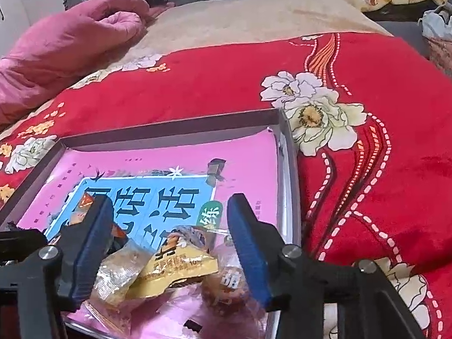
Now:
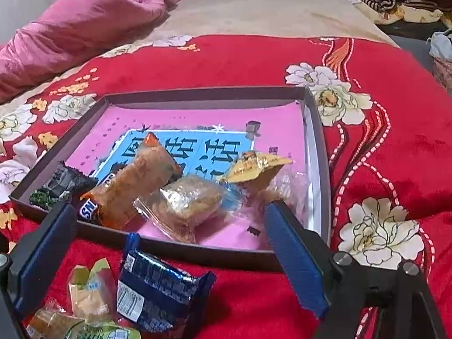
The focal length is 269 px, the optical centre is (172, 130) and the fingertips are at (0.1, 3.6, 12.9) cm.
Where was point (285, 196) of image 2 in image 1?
[232, 285]
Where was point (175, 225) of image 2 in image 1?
[107, 311]
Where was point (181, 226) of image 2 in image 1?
[113, 312]
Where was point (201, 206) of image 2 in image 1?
[135, 290]
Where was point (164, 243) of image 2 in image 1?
[90, 336]
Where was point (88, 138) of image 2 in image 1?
[44, 190]
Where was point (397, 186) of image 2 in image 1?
[399, 241]
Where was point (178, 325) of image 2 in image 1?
out of view
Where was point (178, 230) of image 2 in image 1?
[111, 316]
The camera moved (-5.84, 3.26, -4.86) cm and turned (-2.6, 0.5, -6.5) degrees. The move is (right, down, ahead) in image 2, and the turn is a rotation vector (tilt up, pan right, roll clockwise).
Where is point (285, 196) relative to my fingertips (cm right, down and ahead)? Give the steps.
Match in image 1: (232, 285)
Lens distortion: too large to triangulate
Depth by eye ≈ 17.4 cm
Right of the camera ≈ 8.0 cm
Down from the camera ≈ 4.7 cm
Offset = (right, down, depth) - fingertips = (8.0, 4.7, 17.4) - (0.1, 3.6, 12.9) = (7.9, 1.1, 4.5) cm
Between the fingers? no
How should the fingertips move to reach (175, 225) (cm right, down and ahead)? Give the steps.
Match in image 1: (107, 311)
Lens distortion: too large to triangulate
Depth by eye ≈ 19.5 cm
Right of the camera ≈ 0.2 cm
Down from the camera ≈ 7.2 cm
Offset = (right, down, depth) - fingertips = (0.2, 7.2, 19.5) - (0.1, 3.6, 12.9) = (0.1, 3.6, 6.6) cm
Between the fingers? no
